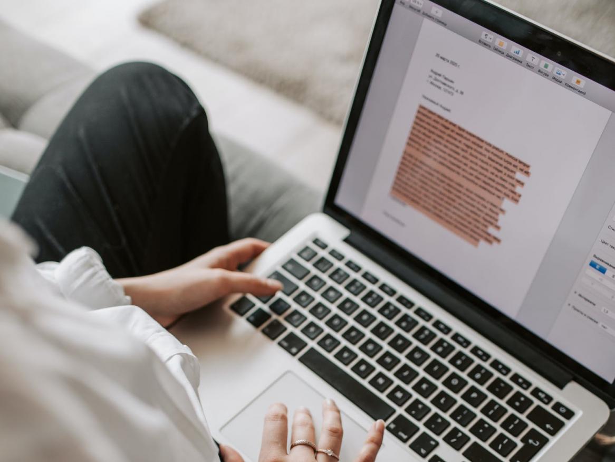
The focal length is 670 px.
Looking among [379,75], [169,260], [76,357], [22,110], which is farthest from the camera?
[22,110]

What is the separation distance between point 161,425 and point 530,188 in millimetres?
440

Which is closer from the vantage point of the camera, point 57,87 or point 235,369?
point 235,369

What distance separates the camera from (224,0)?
1.88 m

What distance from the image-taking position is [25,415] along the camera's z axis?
0.23 metres

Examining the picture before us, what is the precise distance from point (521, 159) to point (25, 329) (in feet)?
1.61

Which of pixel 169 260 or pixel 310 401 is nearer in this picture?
pixel 310 401

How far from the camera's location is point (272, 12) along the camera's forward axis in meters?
1.84

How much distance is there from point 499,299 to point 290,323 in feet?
0.72

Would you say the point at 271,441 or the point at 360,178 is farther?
the point at 360,178

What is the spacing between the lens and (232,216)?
3.35ft

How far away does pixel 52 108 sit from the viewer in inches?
42.8

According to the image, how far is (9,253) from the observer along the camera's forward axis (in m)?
0.25

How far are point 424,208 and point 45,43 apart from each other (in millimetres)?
853

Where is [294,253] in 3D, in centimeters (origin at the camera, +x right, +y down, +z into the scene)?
(-1, 3, 78)

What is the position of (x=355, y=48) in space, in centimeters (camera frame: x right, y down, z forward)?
(12, -47, 175)

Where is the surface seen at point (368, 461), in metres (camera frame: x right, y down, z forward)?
(0.05, 0.20, 0.58)

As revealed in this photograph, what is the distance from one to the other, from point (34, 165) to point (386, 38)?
54 centimetres

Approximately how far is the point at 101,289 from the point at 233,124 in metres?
1.05

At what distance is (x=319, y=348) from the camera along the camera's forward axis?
2.30ft

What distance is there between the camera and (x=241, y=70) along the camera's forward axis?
1.73 metres

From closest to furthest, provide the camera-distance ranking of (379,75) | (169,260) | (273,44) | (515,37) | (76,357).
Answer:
1. (76,357)
2. (515,37)
3. (379,75)
4. (169,260)
5. (273,44)

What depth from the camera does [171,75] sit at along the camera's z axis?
923mm
